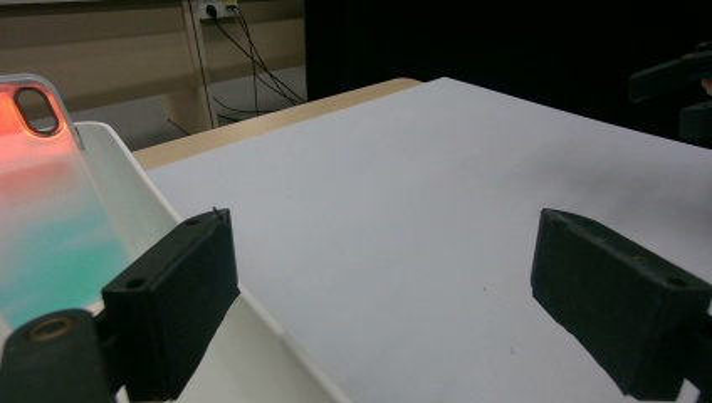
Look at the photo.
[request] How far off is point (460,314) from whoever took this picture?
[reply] It's about 0.236 metres away.
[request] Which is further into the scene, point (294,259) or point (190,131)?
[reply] The more distant is point (190,131).
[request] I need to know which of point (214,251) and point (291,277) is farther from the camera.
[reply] I'd go with point (291,277).
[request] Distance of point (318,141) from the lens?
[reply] Maybe 0.444 metres.
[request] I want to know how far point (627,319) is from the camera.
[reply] Maybe 0.067 metres.
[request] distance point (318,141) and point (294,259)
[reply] Around 0.207 metres.
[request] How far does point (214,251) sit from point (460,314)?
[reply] 0.194 metres or so.
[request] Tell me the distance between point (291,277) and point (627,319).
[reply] roughly 0.214 metres
